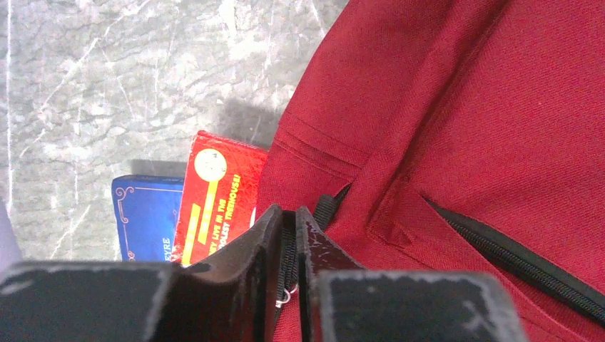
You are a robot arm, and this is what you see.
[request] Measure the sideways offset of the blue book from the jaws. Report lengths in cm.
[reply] left by 12.2 cm
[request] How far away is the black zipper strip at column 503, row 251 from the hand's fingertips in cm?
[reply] approx. 10.8 cm
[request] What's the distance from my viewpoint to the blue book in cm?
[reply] approx. 25.1 cm
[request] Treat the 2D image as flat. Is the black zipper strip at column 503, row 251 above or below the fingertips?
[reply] below
